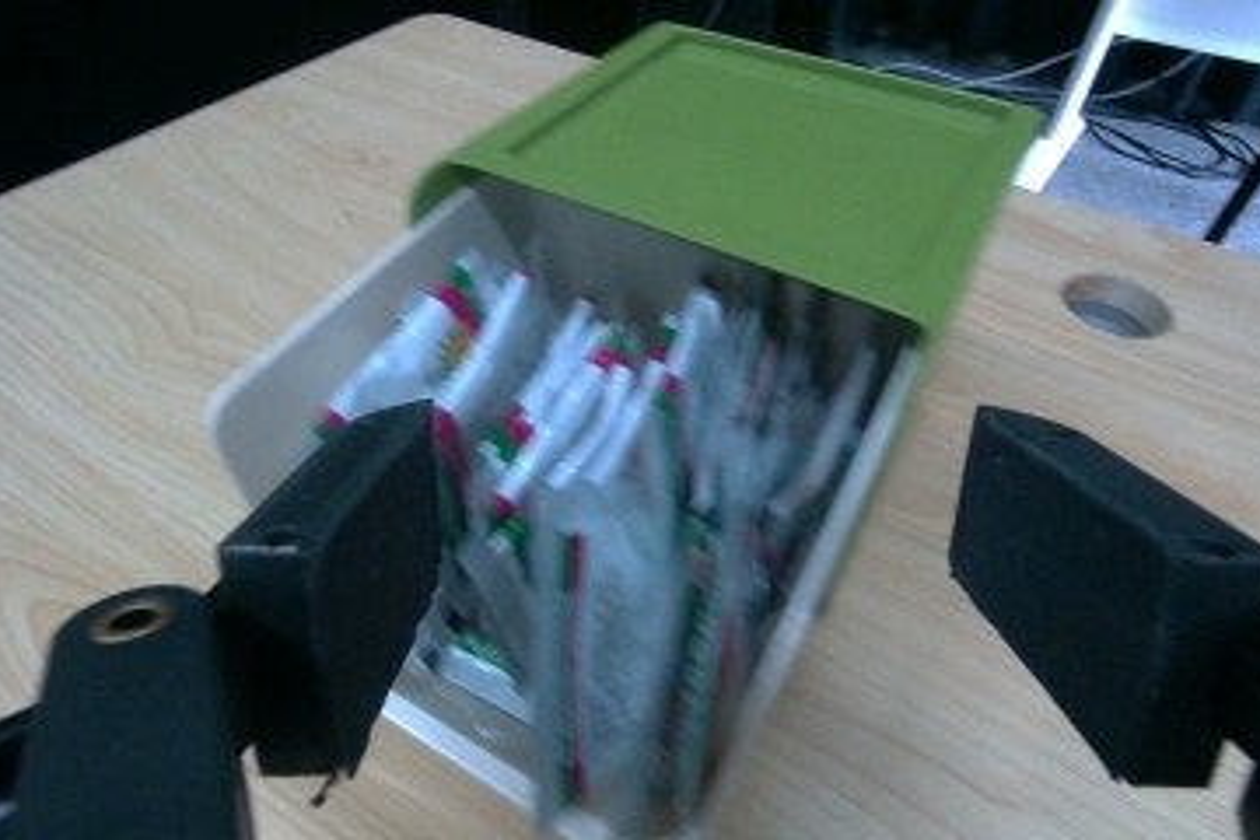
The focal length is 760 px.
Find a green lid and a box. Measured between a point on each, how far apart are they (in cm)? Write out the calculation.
Green lid: at (827, 166), depth ≈ 21.7 cm
Box: at (729, 152), depth ≈ 22.3 cm
Offset in the image plane ≈ 2.8 cm
Depth offset = 22.3 − 21.7 = 0.6 cm
Total distance = √(offset in the image plane² + depth offset²) = √(2.8² + 0.6²) = 2.9 cm
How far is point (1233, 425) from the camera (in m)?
0.315
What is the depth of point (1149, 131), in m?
1.707
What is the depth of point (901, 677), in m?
0.243
